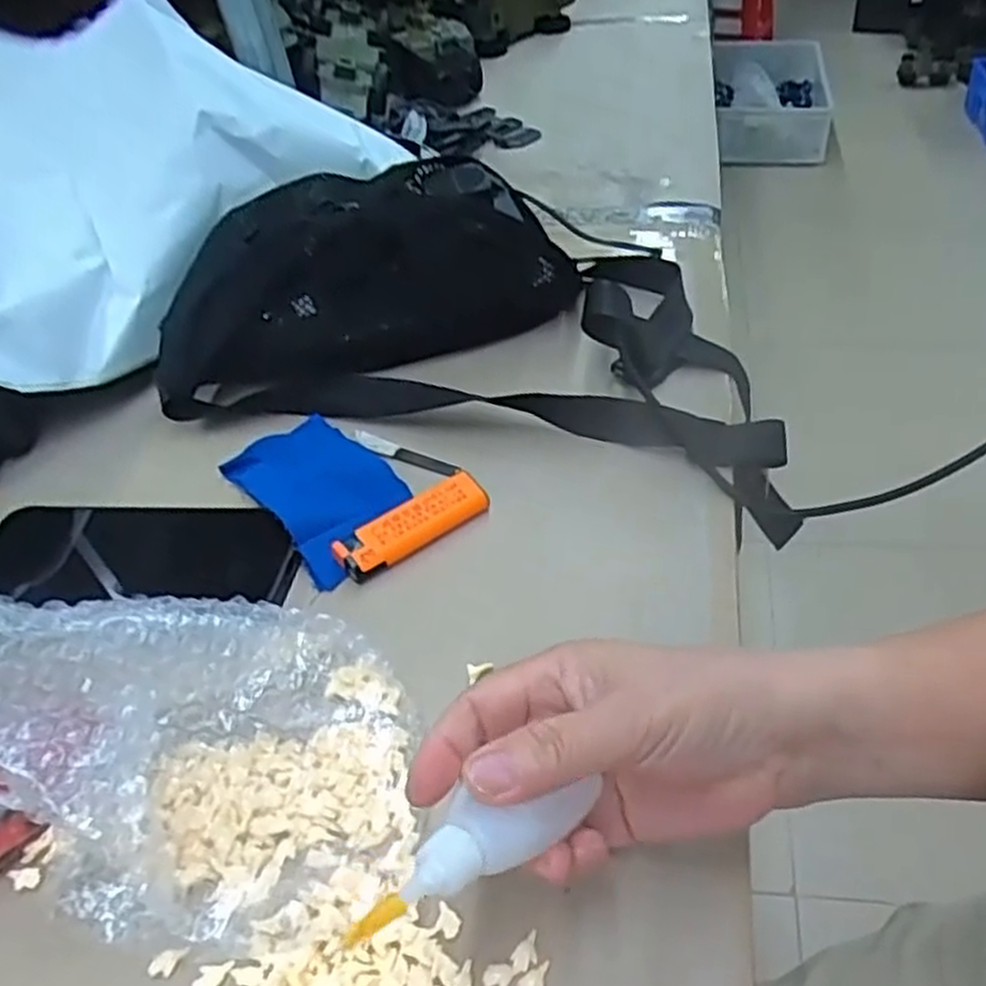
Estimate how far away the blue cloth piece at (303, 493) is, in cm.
44.2
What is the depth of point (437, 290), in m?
0.464
